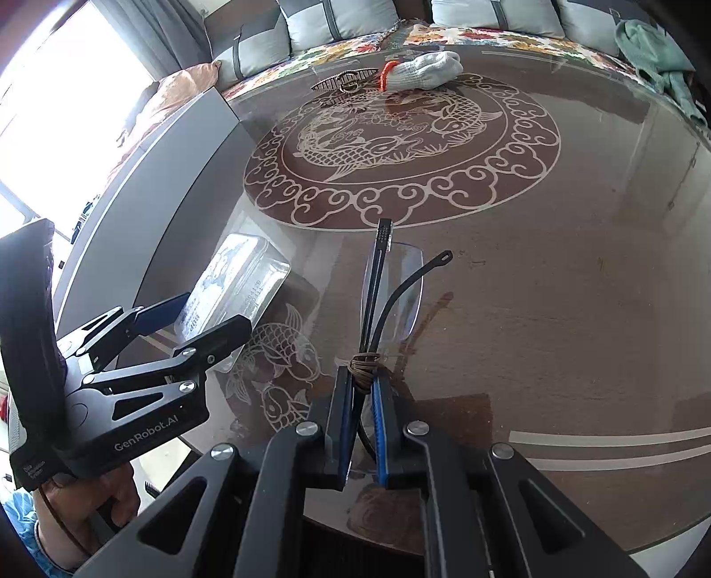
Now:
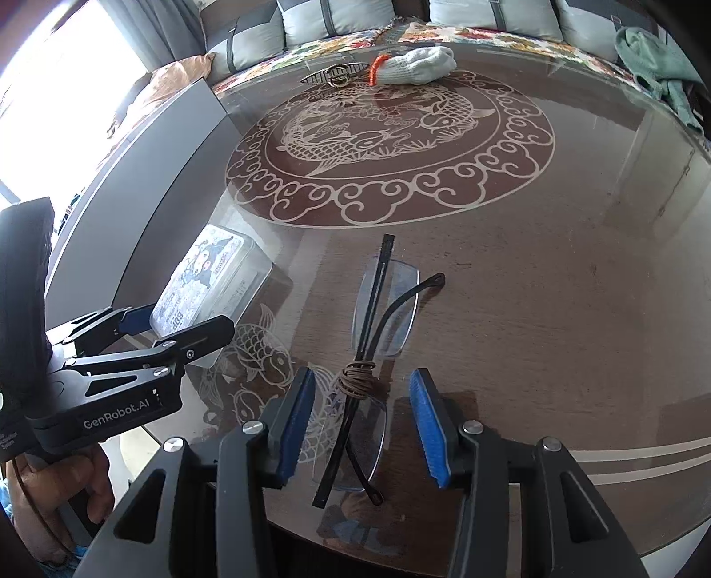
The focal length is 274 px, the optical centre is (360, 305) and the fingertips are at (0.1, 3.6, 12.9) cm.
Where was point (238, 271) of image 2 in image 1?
[254, 272]
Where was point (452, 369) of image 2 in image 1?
[471, 359]
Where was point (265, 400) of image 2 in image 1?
[293, 394]
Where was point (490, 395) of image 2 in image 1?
[507, 382]
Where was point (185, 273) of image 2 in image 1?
[206, 279]
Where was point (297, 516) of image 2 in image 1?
[325, 508]
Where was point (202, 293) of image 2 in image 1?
[219, 295]
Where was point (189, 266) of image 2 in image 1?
[210, 272]
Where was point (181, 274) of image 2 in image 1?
[203, 280]
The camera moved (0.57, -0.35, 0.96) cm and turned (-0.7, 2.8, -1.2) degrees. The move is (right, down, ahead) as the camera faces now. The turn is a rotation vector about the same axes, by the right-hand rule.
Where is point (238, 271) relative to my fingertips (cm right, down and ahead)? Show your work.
In image 1: (254, 272)
Lens distortion: too large to triangulate
Estimated depth ≈ 15.7 cm
Right of the camera ≈ -7.5 cm
Down from the camera ≈ -2.1 cm
Offset = (right, down, depth) - fingertips = (-7.5, -2.1, 15.7) - (0.1, 3.6, 12.9) = (-7.6, -5.7, 2.8) cm
Between the fingers? no
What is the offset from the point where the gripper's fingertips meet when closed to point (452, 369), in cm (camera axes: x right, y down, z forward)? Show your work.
In image 1: (471, 359)
Lens distortion: small
Without the rotation = (471, 359) rotated by (0.7, -2.8, 1.2) degrees = (454, 357)
Parallax in y = 357 - 369 = -12 px
Pixels from centre = 357 - 305 = 52 px
Depth = (focal length × move down - pixels from centre × move ahead) / parallax = (274 × (-0.35) - 52 × 0.96) / (-12) = (-95.9 - 49.92) / (-12) = -145.82 / (-12) = 12.2 cm
Right of the camera ≈ 4.3 cm
Down from the camera ≈ 3.0 cm
Offset = (right, down, depth) - fingertips = (4.3, 3.0, 12.2) - (0.1, 3.6, 12.9) = (4.2, -0.6, -0.7) cm
Between the fingers? maybe
